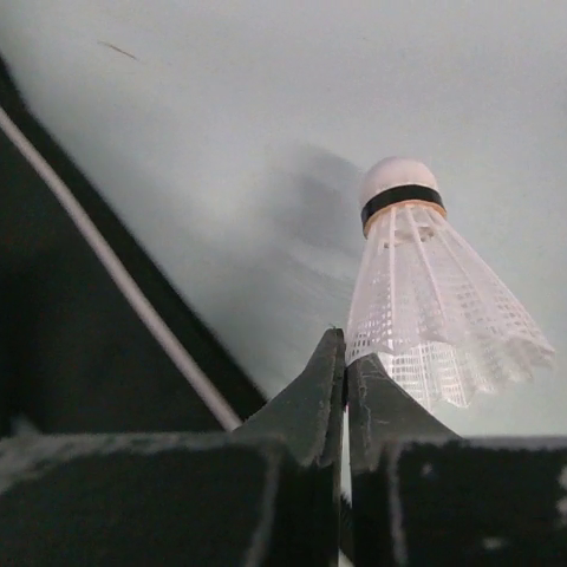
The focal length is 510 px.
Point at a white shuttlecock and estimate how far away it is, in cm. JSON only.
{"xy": [441, 319], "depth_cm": 12.6}
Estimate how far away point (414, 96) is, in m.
0.22
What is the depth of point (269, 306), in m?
0.20
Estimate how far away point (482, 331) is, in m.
0.13
